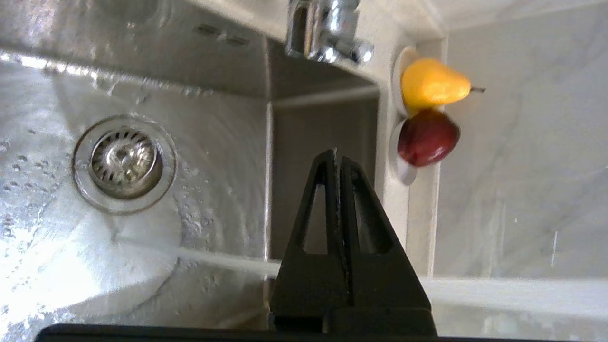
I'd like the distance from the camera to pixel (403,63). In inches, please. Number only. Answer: 19.0
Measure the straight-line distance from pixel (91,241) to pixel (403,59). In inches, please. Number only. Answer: 19.8
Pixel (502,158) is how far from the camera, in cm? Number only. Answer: 48.0
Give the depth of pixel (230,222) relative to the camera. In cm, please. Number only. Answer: 53.0
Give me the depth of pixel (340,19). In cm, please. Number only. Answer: 20.8
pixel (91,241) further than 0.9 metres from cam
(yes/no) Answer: no
